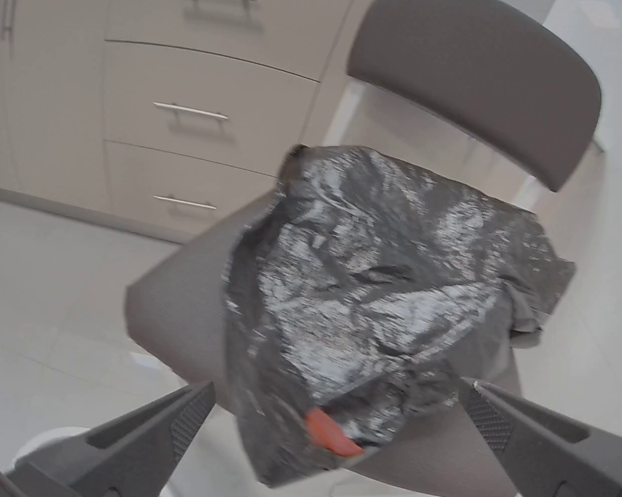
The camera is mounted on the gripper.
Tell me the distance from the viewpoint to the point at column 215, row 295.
18.3 cm, roughly.
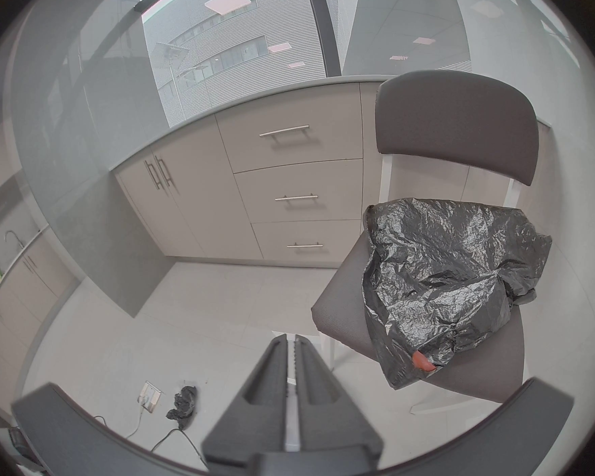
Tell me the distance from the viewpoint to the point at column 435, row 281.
22.6 cm, roughly.
